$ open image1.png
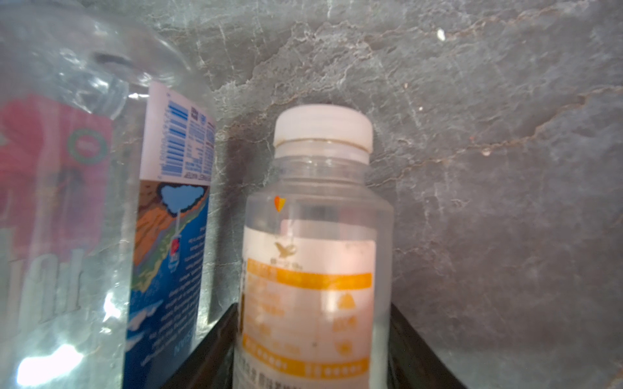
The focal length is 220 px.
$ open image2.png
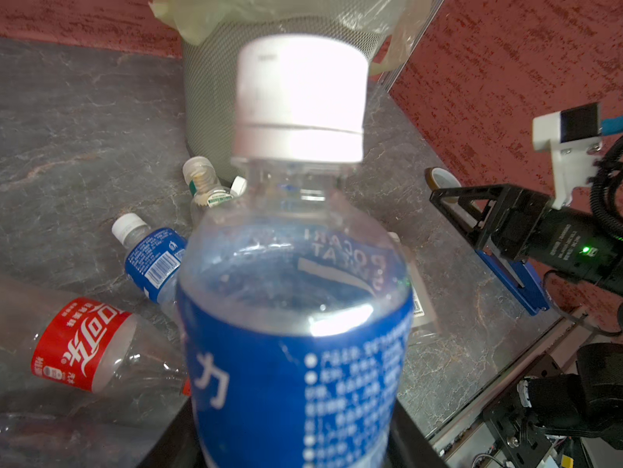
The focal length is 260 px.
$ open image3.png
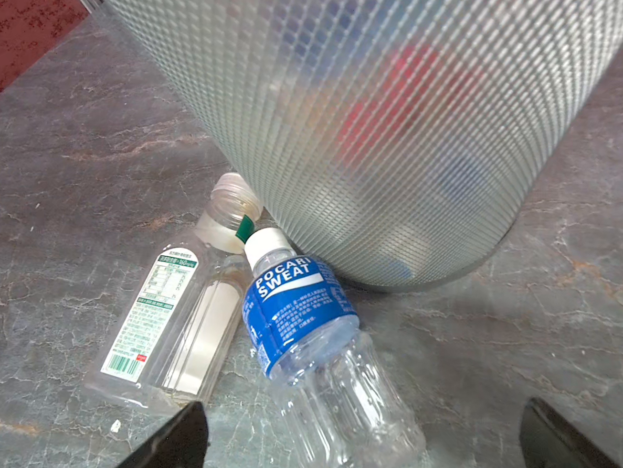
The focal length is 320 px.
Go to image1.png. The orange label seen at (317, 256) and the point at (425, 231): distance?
It's about 8.2 centimeters.
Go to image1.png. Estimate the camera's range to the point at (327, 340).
6.0 centimeters, roughly.
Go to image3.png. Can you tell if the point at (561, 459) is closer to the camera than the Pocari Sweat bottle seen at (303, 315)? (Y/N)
Y
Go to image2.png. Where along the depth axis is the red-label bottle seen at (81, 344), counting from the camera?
18.7 centimeters, roughly.
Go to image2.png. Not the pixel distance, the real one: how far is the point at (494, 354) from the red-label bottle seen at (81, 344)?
approx 53.3 centimeters
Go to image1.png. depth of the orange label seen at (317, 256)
Around 6.1 centimeters.
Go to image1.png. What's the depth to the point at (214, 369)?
About 7.1 centimeters.
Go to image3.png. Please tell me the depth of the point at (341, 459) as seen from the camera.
It's roughly 19.4 centimeters from the lens.
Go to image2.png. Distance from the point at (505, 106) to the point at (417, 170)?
roughly 23.7 centimeters
